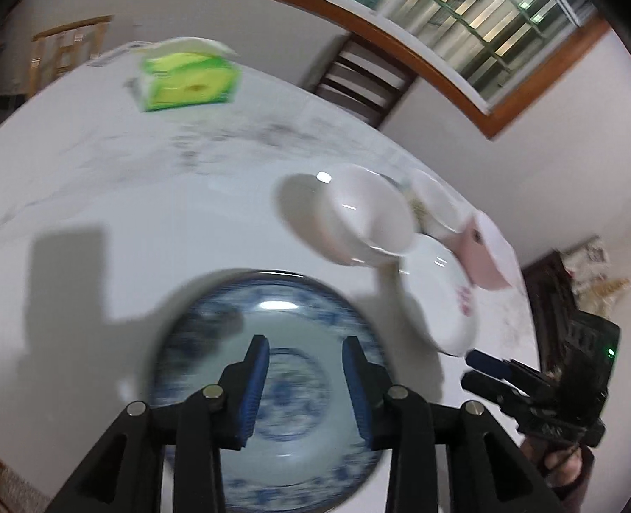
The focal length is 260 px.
Along the optical axis, the table located at (x=119, y=218) lies beyond pixel (x=158, y=430) by 122 millimeters.
A string stretched from the table located at (x=119, y=218) to pixel (x=179, y=220) would measure 60 millimeters.
From the viewpoint of this photo, pixel (x=113, y=393) is 123 millimeters away.
Pixel (x=433, y=242) is at a depth of 353 millimeters.
The z-distance from the camera to pixel (x=179, y=220) is 214 millimeters.
In camera coordinates, pixel (x=410, y=323) has a depth of 293 millimeters.
